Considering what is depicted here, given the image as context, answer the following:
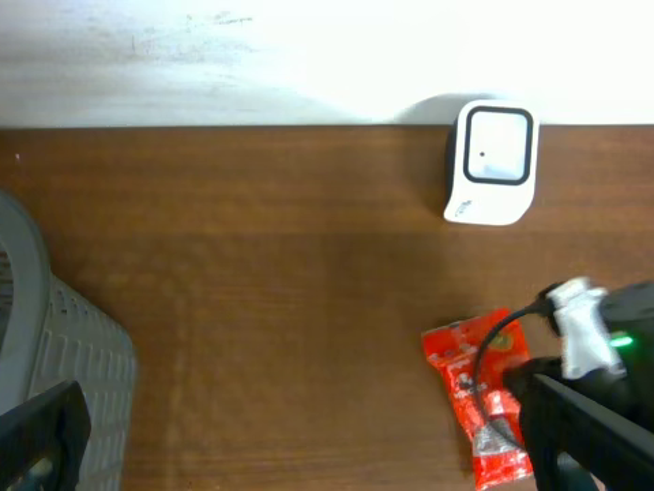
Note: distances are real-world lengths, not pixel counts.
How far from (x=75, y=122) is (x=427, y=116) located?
0.471 metres

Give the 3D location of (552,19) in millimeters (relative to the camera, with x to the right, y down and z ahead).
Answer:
(222, -222, 442)

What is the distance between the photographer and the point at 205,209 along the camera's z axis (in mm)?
552

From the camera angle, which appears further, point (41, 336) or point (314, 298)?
point (314, 298)

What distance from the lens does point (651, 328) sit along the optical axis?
0.268 m

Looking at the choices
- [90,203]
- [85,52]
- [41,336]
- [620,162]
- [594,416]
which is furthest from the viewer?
[620,162]

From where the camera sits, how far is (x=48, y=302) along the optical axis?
0.228 meters

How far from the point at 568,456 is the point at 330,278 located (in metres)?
0.450

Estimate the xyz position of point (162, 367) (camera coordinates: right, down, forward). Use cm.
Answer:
(-18.4, 13.7, 48.8)

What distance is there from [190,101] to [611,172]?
1.805 ft

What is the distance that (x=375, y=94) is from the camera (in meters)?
0.544

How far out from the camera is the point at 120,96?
0.535m

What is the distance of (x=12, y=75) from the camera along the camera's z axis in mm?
493

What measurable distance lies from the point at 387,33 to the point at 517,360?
0.363 m

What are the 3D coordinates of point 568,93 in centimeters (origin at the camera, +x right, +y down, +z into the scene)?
(29.5, -18.6, 55.0)

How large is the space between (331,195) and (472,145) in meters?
0.175

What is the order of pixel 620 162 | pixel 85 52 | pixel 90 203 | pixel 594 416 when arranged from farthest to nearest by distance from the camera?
pixel 620 162 > pixel 90 203 > pixel 85 52 > pixel 594 416

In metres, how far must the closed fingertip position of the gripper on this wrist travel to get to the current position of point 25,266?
0.207

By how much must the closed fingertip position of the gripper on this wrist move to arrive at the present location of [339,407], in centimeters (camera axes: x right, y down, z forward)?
(1.9, 14.2, 38.6)

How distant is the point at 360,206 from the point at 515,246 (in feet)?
0.641

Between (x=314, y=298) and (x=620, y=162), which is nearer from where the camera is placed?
(x=314, y=298)

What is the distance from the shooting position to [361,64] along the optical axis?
49.5cm

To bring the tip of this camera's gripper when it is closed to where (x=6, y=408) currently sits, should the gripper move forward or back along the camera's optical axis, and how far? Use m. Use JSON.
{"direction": "forward", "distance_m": 0.112}

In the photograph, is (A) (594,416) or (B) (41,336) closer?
(A) (594,416)

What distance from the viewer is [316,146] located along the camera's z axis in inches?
23.10

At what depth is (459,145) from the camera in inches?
19.82

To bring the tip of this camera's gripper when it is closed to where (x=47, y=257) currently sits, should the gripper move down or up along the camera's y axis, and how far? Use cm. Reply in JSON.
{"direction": "up", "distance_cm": 2.8}
